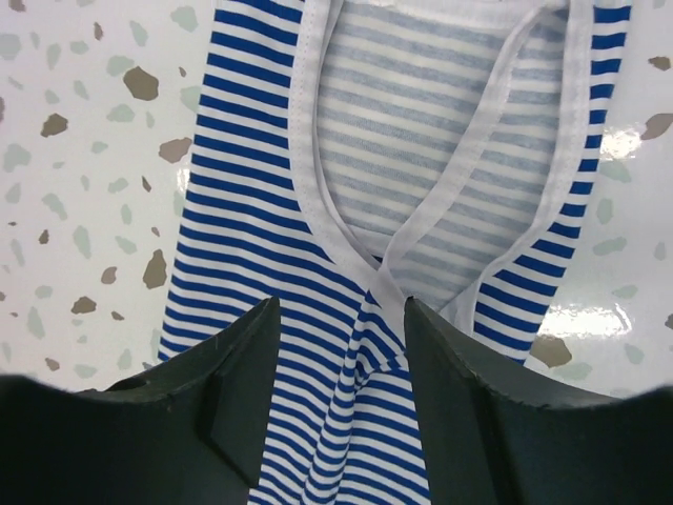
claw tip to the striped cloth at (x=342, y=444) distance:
116 millimetres.
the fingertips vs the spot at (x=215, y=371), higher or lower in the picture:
Higher.
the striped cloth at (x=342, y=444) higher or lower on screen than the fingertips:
Lower.
